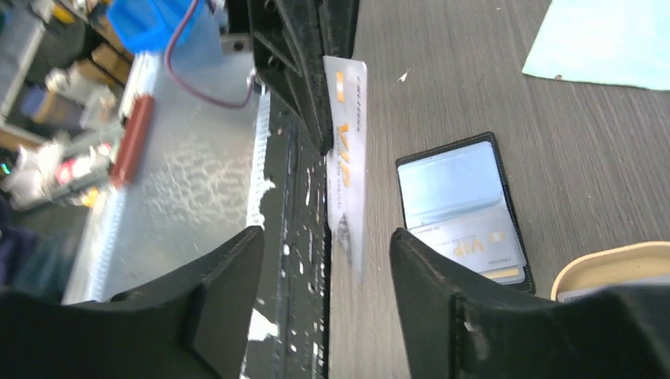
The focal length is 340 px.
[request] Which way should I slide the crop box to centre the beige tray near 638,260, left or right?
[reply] right
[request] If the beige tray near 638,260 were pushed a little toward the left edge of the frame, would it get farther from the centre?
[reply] no
